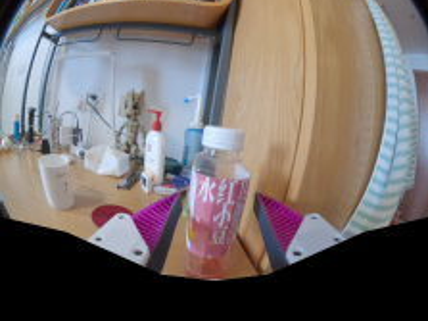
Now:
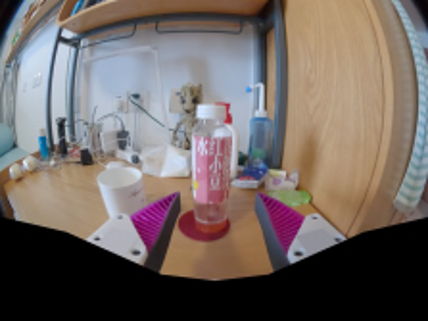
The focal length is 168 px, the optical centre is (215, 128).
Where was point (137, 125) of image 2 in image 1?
[91, 124]
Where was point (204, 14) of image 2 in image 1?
[161, 24]
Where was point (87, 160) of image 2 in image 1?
[45, 149]
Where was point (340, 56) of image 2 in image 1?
[266, 65]
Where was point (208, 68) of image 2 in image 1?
[159, 77]
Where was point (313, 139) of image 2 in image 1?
hidden
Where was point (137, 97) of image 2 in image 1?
[94, 98]
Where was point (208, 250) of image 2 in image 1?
hidden
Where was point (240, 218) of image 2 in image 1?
hidden
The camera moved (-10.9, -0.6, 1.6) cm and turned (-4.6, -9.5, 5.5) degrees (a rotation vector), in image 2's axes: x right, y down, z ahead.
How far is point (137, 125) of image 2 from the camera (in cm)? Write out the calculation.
Same point in image 1: (91, 124)
Lens distortion: too large to triangulate
Estimated depth ≈ 61.8 cm
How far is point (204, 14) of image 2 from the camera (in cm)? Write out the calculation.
Same point in image 1: (161, 24)
Lens distortion: too large to triangulate
Estimated depth ≈ 46.5 cm
